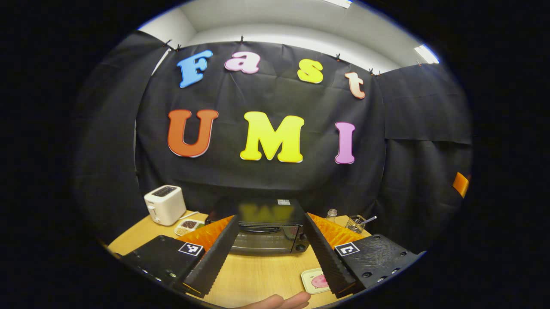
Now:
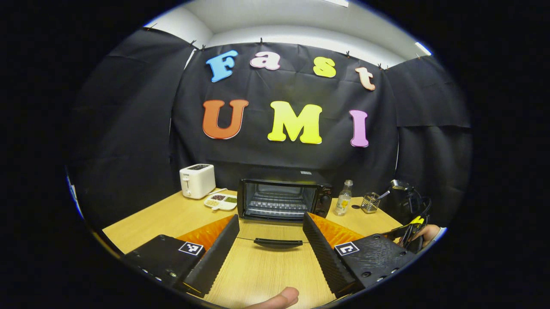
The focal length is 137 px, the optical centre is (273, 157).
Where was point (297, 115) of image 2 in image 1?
[275, 128]
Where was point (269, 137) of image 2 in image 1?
[242, 156]
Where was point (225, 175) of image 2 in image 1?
[196, 196]
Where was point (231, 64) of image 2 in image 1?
[203, 66]
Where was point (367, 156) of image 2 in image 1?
[351, 172]
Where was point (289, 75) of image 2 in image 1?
[269, 80]
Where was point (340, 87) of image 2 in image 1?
[326, 95]
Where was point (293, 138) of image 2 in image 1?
[269, 156]
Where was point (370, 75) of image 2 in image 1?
[360, 81]
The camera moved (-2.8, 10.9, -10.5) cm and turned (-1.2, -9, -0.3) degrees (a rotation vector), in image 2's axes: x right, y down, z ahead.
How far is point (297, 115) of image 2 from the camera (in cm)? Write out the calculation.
Match in image 1: (275, 128)
Lens distortion: too large to triangulate
Depth ≈ 81.2 cm
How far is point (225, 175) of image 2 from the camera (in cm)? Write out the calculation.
Match in image 1: (196, 196)
Lens distortion: too large to triangulate
Depth ≈ 82.1 cm
